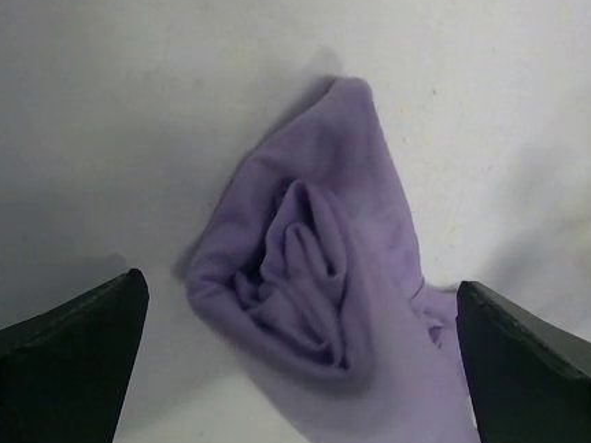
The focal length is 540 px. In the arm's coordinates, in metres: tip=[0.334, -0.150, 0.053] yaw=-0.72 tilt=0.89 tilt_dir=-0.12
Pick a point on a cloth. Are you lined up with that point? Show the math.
Cloth: at (303, 273)
Going straight down, the gripper lands at: (216, 243)
Offset right in the image ≈ 0.024 m
Offset up in the image ≈ -0.014 m
Image right, in the arm's axes = (cos(yaw), sin(yaw)) = (cos(-0.72), sin(-0.72)) = (0.752, -0.659)
Image up, in the arm's axes = (-sin(yaw), cos(yaw)) = (0.659, 0.752)
Move = offset right × image right + offset up × image up = 0.024 × (0.752, -0.659) + (-0.014) × (0.659, 0.752) = (0.009, -0.026) m
Goal = tip + move = (0.334, -0.150) + (0.009, -0.026) = (0.343, -0.176) m
Length of the move = √(0.009² + (-0.026)²) = 0.028 m
Lined up (within 0.02 m)? 0.028 ≥ 0.02, so no
